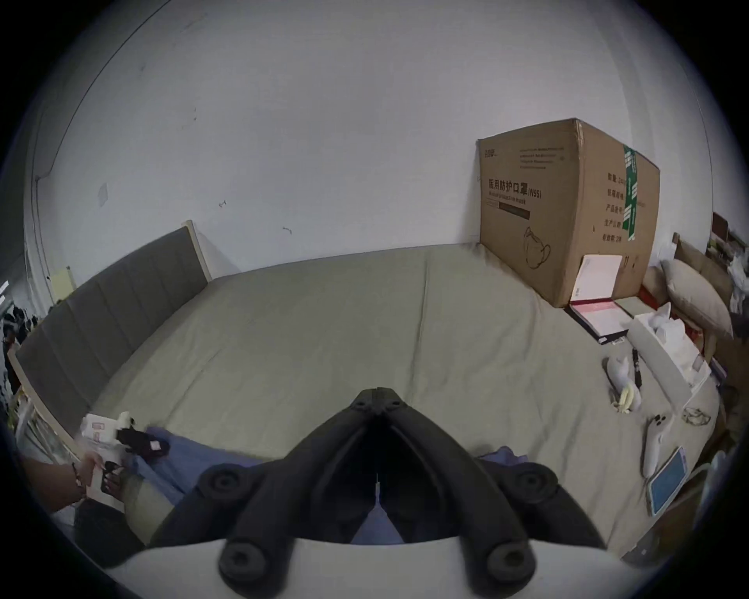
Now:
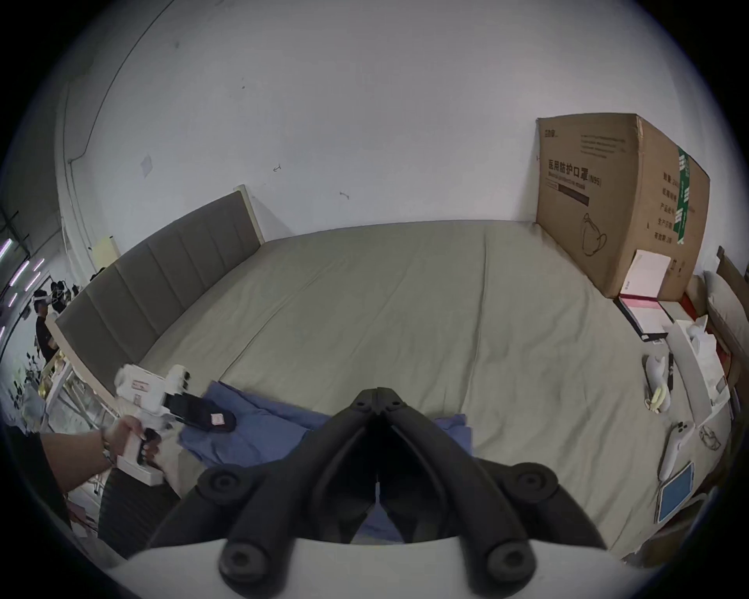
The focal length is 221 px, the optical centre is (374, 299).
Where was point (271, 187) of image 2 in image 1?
[217, 222]
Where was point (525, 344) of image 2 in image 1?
[467, 369]
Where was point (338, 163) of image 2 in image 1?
[281, 197]
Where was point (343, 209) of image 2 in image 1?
[287, 244]
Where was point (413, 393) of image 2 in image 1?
hidden
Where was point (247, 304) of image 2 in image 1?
[191, 344]
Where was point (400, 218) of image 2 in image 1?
[343, 250]
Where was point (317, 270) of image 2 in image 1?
[258, 308]
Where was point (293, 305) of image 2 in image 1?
[233, 346]
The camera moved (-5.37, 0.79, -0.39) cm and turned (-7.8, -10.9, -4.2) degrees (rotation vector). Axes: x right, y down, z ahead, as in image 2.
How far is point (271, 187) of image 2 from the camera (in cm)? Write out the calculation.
Match in image 1: (217, 222)
Lens distortion: too large to triangulate
Depth ≈ 102.3 cm
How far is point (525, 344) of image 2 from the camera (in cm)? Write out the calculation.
Match in image 1: (467, 369)
Lens distortion: too large to triangulate
Depth ≈ 34.7 cm
